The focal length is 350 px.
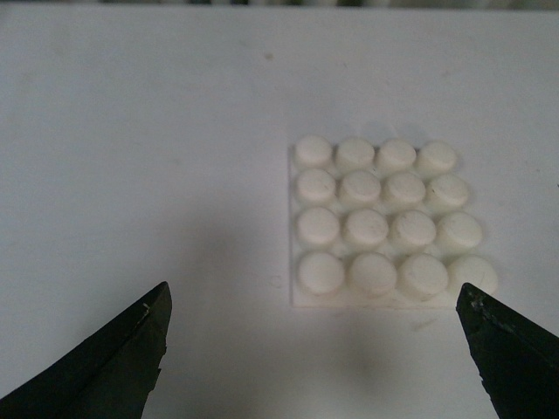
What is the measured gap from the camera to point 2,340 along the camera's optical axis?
0.202 m

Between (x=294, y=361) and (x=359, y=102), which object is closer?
(x=294, y=361)

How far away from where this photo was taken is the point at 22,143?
0.917 feet

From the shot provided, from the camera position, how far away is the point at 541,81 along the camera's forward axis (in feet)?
1.204

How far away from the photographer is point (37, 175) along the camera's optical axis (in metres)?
0.264

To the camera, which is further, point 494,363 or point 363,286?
point 363,286

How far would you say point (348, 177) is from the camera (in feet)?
0.887

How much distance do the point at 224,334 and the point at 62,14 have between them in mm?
393

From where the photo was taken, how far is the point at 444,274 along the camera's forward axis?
228mm

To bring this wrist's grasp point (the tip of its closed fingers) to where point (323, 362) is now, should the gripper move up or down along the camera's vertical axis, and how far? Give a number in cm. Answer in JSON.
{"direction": "down", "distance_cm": 6.6}

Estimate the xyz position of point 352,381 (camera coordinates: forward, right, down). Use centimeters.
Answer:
(20.1, 4.2, 9.7)

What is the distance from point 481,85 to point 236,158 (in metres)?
0.270

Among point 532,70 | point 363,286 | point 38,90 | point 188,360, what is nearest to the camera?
point 188,360

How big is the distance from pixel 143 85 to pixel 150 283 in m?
0.198

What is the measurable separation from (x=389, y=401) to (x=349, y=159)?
175 mm

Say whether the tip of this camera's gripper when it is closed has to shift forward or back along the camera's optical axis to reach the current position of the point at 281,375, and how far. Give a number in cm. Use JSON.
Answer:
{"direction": "forward", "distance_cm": 10.0}

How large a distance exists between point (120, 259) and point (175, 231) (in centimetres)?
4.0

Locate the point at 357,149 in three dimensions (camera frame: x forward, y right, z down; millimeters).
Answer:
(290, 65, -53)

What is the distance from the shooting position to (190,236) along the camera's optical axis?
24.5 centimetres

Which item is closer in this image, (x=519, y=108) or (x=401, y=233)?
(x=401, y=233)

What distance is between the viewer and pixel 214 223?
25.2cm

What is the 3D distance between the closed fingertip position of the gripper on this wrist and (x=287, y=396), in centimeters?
12.5

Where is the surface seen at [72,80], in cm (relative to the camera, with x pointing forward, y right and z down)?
(32.3, -19.4, -12.5)

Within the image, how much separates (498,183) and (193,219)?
0.248 meters

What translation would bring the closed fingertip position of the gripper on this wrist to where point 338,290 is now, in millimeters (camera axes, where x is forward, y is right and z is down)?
(129, 31, 28)

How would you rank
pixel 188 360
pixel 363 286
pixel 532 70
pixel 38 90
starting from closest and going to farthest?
pixel 188 360
pixel 363 286
pixel 38 90
pixel 532 70

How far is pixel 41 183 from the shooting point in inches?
10.26
